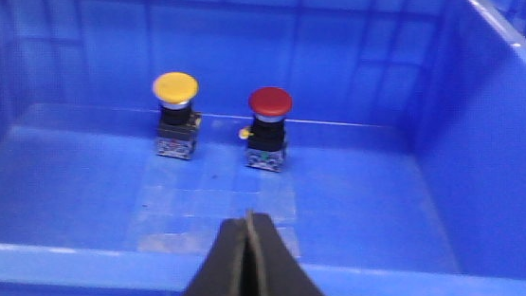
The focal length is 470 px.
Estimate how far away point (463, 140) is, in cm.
37.4
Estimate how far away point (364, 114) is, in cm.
49.4
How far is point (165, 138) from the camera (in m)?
0.432
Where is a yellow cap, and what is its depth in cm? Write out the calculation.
Pixel: (174, 87)
Opposite edges: (153, 88), (197, 88)
Apparent span = 197 − 153 = 44 px
Real span ≈ 3.8 cm
Depth = focal length × real span / apparent span = 470 × 3.8 / 44 = 40.6 cm
